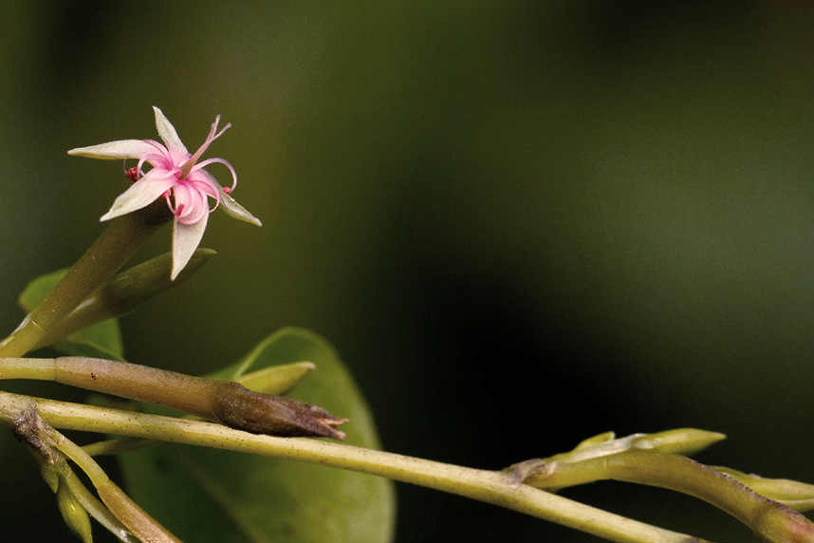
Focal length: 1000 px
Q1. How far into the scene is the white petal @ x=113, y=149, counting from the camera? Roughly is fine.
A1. Depth: 0.07 meters.

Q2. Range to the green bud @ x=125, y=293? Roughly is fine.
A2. Estimated at 0.07 meters.

